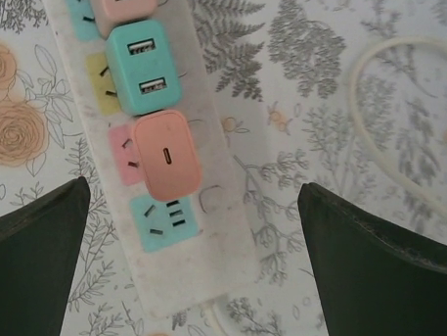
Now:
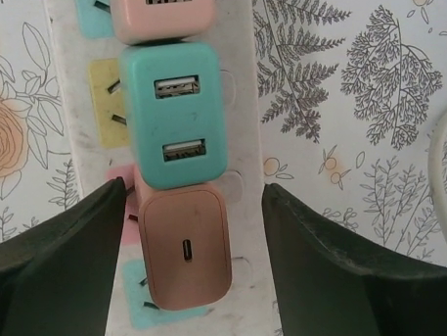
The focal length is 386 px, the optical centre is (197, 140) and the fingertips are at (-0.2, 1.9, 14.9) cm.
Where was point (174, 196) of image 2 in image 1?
[152, 119]
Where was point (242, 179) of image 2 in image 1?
[204, 125]
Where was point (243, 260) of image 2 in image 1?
[218, 187]
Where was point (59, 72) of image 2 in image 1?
[65, 67]
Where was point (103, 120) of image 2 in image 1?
[100, 95]
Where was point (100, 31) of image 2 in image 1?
[89, 36]
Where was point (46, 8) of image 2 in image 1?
[52, 26]
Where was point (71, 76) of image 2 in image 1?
[74, 68]
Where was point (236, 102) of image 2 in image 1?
[189, 71]
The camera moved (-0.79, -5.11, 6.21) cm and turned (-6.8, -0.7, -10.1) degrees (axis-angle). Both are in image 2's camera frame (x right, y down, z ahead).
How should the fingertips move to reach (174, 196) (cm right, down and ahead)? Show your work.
Match in image 1: (152, 119)
Lens distortion: small
Without the rotation = (152, 119) rotated by (6.8, 0.7, 10.1) degrees = (165, 66)
Disparity in y = 66 - 196 = -130 px
Pixels from centre = 66 - 140 = -74 px
Depth = (focal length * move down - pixels from centre * move ahead) / disparity = (386 * (-5.11) - (-74) * 6.21) / (-130) = (-1972.46 - (-459.54)) / (-130) = -1512.92 / (-130) = 11.6 cm
Right of the camera = (x - centre x) * depth / focal length = (174 - 197) * 11.6 / 386 = -0.7 cm
Down from the camera = (y - centre y) * depth / focal length = (196 - 140) * 11.6 / 386 = 1.7 cm
From the fingertips = (right, down, depth) - fingertips = (-0.7, 1.7, 11.6) - (-0.2, 1.9, 14.9) = (-0.5, -0.2, -3.3) cm
Between the fingers? no
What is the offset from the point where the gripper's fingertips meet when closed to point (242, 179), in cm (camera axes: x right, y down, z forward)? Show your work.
Match in image 1: (204, 125)
Lens distortion: small
Without the rotation = (204, 125) rotated by (6.8, 0.7, 10.1) degrees = (215, 81)
Disparity in y = 81 - 179 = -98 px
Pixels from centre = 81 - 140 = -59 px
Depth = (focal length * move down - pixels from centre * move ahead) / disparity = (386 * (-5.11) - (-59) * 6.21) / (-98) = (-1972.46 - (-366.39)) / (-98) = -1606.07 / (-98) = 16.4 cm
Right of the camera = (x - centre x) * depth / focal length = (242 - 197) * 16.4 / 386 = 1.9 cm
Down from the camera = (y - centre y) * depth / focal length = (179 - 140) * 16.4 / 386 = 1.7 cm
From the fingertips = (right, down, depth) - fingertips = (1.9, 1.7, 16.4) - (-0.2, 1.9, 14.9) = (2.1, -0.2, 1.5) cm
Between the fingers? maybe
